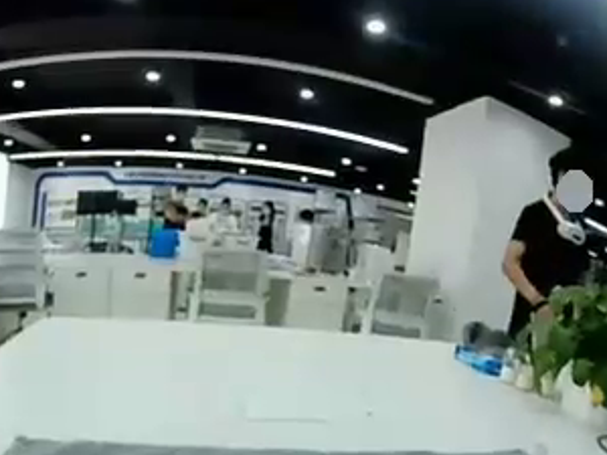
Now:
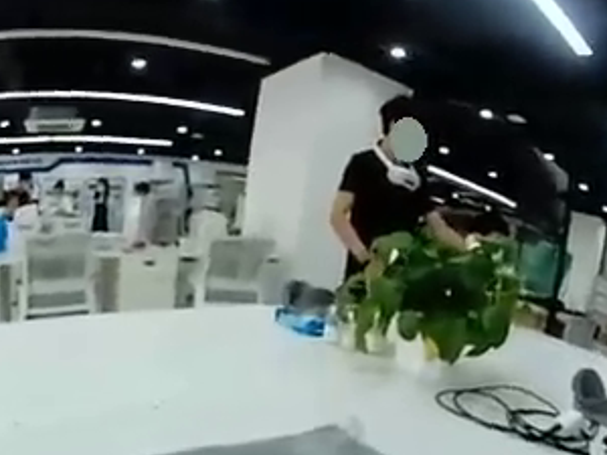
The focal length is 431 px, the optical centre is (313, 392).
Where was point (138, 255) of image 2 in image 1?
[309, 280]
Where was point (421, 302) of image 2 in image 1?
[593, 352]
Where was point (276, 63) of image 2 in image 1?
[440, 104]
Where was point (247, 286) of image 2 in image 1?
[411, 322]
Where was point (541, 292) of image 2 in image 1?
out of view
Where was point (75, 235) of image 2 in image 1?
[248, 252]
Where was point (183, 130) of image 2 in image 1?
[347, 162]
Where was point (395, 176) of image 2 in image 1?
[564, 231]
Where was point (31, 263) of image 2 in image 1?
[205, 273]
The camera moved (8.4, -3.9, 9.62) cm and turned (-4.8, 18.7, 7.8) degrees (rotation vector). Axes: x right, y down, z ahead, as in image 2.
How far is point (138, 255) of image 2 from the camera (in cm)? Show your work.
Match in image 1: (309, 280)
Lens distortion: too large to triangulate
Depth by eye ≈ 252.4 cm
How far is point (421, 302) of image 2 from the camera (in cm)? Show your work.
Match in image 1: (593, 352)
Lens distortion: too large to triangulate
Depth by eye ≈ 75.9 cm
